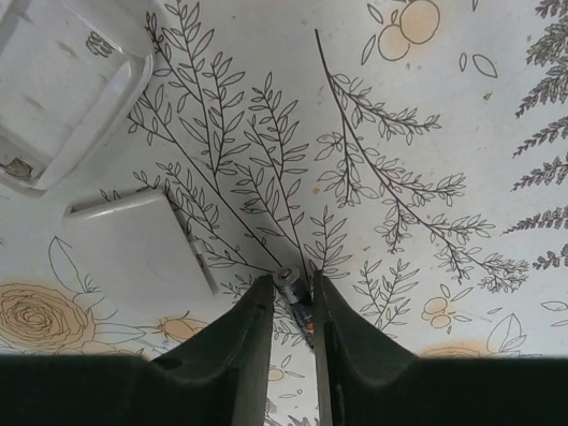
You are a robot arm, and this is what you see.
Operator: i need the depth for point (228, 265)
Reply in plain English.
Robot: Along the camera's viewing axis, point (228, 265) is 5.8 inches out.
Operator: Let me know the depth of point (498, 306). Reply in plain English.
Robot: Measured from the camera, point (498, 306) is 6.4 inches away.
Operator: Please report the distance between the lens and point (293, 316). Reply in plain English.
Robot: In this image, the depth of point (293, 316) is roughly 6.4 inches.
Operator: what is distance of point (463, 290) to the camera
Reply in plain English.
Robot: The range from the camera to point (463, 290) is 6.2 inches.
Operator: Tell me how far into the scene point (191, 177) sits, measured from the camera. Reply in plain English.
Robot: The distance between the lens and point (191, 177) is 5.0 inches.
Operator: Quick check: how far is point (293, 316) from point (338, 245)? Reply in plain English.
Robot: Going straight from point (293, 316) to point (338, 245) covers 1.5 inches.
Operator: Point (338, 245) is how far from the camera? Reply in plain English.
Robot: From the lens, point (338, 245) is about 5.6 inches away.
